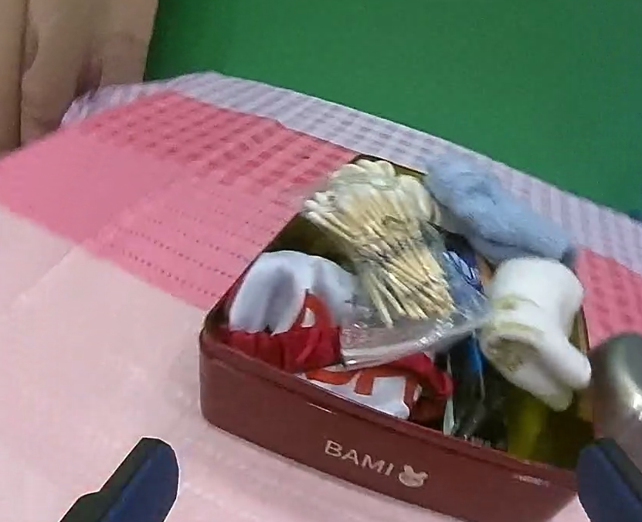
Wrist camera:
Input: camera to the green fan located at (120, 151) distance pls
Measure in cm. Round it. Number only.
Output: not in the image
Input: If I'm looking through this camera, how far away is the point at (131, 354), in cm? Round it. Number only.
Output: 22
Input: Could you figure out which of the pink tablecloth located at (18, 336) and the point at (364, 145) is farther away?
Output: point at (364, 145)
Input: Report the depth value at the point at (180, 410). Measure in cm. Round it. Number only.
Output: 20
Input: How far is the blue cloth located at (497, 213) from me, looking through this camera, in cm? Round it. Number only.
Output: 28
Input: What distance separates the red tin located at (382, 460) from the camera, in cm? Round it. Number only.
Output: 17
